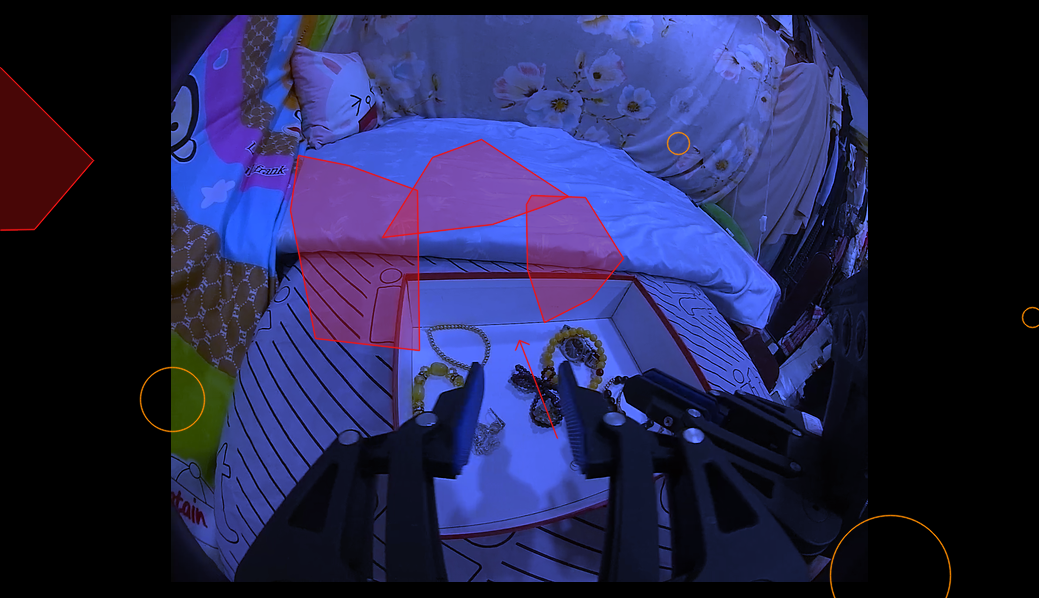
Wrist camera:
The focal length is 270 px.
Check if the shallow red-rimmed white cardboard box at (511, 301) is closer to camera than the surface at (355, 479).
no
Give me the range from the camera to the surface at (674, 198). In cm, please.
84.4 cm
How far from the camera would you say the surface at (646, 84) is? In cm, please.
72.6 cm
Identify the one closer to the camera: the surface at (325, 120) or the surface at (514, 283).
the surface at (514, 283)
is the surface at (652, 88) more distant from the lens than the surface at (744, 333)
yes
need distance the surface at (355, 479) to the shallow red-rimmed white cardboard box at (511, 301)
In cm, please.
20.5 cm
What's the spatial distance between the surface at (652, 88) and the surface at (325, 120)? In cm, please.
116.2 cm
